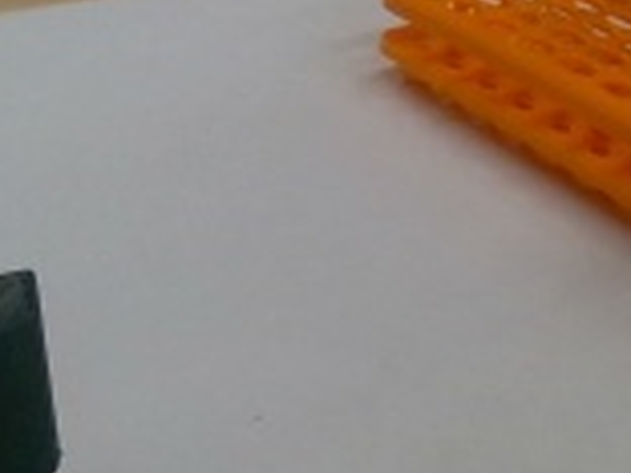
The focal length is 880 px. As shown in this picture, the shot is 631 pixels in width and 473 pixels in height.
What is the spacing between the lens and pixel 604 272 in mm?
338

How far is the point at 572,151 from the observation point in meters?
0.372

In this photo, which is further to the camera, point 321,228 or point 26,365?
point 321,228

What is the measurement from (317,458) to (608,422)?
0.096 meters

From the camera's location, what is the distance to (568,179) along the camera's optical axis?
1.278 feet

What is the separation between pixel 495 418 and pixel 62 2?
380mm

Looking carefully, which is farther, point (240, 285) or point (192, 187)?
point (192, 187)

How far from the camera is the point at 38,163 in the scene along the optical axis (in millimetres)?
356

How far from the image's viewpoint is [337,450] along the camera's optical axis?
253 mm

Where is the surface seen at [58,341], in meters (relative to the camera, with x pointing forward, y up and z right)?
(0.278, -0.033, -0.079)

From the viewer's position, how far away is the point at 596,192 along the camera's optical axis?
0.384 metres

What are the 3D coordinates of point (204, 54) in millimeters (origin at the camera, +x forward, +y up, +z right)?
(448, 90, -54)

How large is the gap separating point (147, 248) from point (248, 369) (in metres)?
0.069

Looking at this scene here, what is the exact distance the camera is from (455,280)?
323 millimetres

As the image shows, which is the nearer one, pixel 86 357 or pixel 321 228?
pixel 86 357

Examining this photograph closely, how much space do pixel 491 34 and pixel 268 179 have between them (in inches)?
4.79

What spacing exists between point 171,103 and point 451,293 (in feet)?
0.537

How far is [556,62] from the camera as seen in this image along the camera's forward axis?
37.5cm

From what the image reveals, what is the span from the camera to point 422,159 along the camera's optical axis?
391 millimetres

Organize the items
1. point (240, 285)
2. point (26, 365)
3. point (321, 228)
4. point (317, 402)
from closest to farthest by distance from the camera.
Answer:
point (26, 365)
point (317, 402)
point (240, 285)
point (321, 228)

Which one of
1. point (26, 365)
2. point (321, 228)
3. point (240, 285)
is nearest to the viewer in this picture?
point (26, 365)

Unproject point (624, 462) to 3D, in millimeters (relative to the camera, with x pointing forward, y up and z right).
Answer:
(260, -70, 95)

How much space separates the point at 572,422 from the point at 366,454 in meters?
0.070
